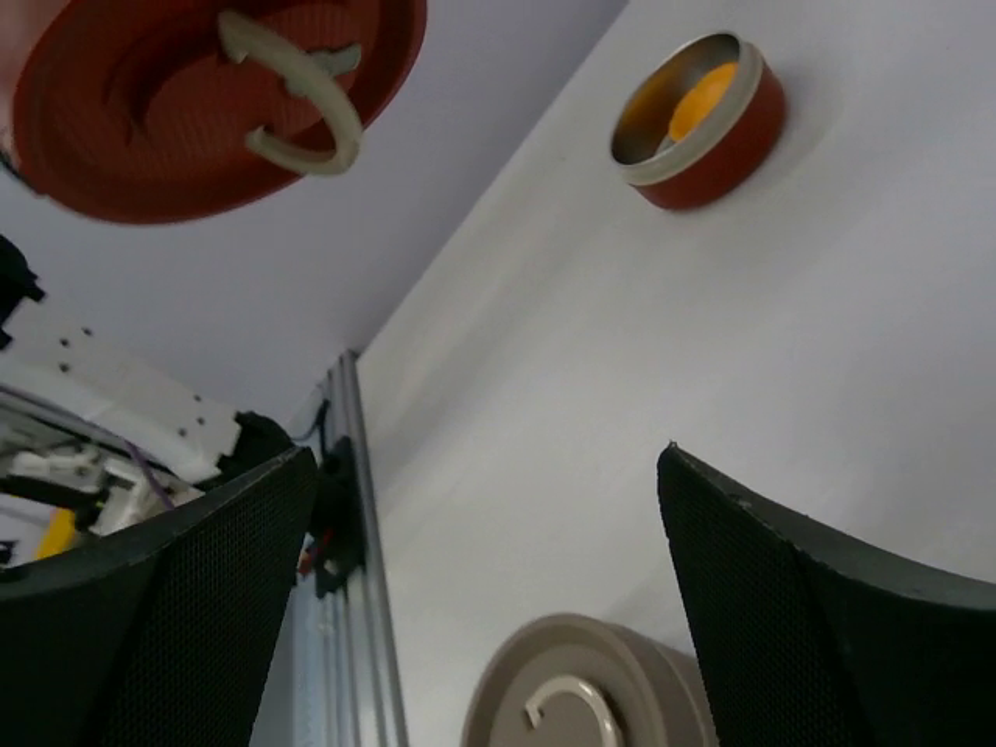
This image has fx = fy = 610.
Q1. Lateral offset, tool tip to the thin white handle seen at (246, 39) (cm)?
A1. Left 5.6 centimeters

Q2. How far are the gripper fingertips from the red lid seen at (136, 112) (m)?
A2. Roughly 0.123 meters

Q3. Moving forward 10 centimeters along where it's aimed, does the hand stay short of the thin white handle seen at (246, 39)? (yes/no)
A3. No

